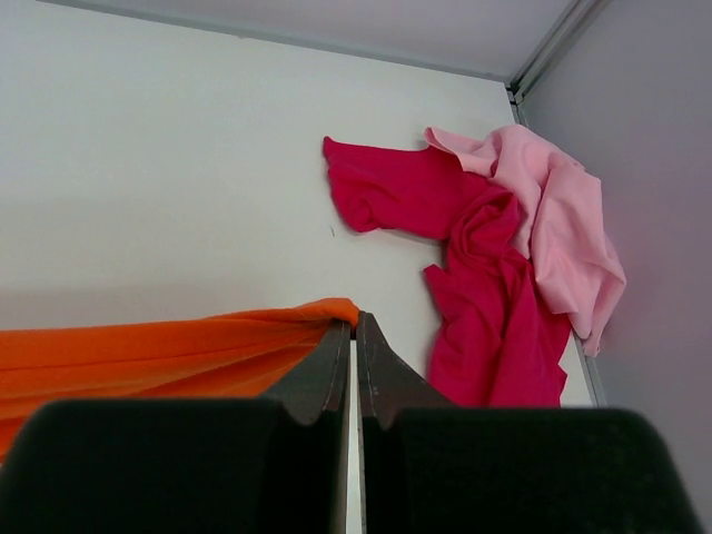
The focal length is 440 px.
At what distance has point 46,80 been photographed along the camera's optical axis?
0.464 metres

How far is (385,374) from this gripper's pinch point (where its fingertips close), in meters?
0.058

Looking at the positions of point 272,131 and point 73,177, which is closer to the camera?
point 73,177

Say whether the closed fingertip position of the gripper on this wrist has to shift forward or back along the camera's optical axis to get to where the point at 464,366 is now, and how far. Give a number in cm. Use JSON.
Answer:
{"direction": "forward", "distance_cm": 28.5}

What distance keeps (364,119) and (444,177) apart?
0.137 m

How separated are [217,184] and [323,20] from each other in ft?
0.976

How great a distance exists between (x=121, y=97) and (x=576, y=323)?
0.577m

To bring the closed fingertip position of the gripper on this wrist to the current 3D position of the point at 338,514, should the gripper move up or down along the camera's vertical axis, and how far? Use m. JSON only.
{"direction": "down", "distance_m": 0.026}

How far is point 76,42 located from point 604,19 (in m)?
0.662

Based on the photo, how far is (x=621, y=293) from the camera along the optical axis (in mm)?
489

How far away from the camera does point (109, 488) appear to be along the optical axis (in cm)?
3.0

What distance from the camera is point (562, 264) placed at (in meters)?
0.490

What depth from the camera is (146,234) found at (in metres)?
0.427

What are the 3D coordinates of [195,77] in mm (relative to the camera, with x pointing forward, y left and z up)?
(520, 196, 235)

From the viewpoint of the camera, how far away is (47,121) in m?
0.445

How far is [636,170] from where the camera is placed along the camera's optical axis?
1.709ft

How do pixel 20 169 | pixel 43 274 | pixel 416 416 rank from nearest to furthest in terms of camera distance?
pixel 416 416 < pixel 43 274 < pixel 20 169

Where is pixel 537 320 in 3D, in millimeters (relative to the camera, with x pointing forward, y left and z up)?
(458, -191, -51)

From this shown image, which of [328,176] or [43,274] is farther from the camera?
[328,176]

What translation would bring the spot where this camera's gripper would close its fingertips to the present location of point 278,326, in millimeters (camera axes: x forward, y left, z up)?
(20, 29, -3)

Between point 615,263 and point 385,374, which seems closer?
point 385,374

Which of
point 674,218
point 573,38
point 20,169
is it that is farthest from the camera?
point 573,38

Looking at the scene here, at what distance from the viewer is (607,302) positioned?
501 mm

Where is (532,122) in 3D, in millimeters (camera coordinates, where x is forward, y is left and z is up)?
(704, -285, 244)

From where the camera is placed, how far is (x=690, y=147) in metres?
0.461

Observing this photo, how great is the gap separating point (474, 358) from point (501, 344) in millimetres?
35

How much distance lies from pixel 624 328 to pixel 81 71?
0.703 meters
